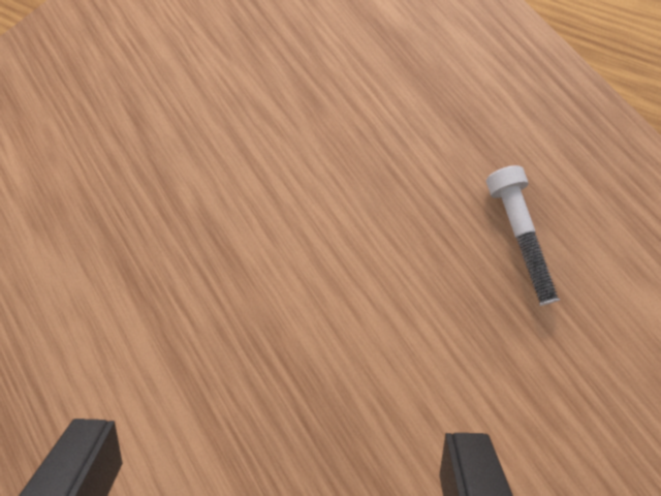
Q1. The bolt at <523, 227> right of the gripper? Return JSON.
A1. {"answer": true}

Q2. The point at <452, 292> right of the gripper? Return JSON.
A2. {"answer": true}

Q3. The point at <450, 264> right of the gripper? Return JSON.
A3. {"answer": true}

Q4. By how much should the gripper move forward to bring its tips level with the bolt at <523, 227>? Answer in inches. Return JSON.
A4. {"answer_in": 3}

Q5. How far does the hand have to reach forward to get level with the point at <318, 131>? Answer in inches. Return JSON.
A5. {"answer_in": 4}

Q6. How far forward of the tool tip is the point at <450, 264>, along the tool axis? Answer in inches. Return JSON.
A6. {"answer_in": 3}

